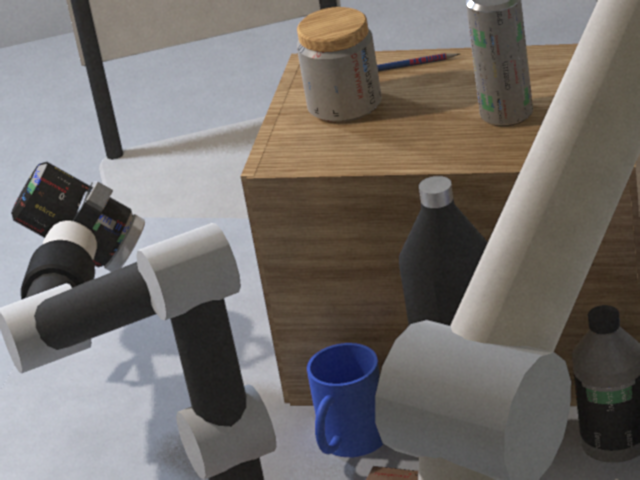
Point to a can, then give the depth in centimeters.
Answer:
[500, 61], 212.7 centimeters

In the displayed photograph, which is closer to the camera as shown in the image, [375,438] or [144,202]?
[375,438]

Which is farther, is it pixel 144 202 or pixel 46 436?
pixel 144 202

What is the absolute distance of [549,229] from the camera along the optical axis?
1574 millimetres

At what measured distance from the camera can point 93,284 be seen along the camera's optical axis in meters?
2.026

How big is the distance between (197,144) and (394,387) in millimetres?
2016

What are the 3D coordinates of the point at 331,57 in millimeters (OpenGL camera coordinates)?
(11, 181, -2180)

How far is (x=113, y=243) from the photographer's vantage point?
233.1cm

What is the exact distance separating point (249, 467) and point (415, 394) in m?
0.519

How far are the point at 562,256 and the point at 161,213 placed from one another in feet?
6.057

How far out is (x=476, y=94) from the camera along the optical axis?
223.3 centimetres

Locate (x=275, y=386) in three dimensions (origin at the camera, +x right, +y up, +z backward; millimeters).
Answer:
(-47, -156, -2344)

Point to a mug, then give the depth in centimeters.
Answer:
(345, 399), 218.4 centimeters

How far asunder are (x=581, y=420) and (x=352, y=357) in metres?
0.245

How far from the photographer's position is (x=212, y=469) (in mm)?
2005

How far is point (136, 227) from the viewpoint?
2.345m

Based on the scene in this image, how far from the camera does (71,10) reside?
3398mm

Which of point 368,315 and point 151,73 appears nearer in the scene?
point 368,315

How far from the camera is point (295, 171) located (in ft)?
7.081
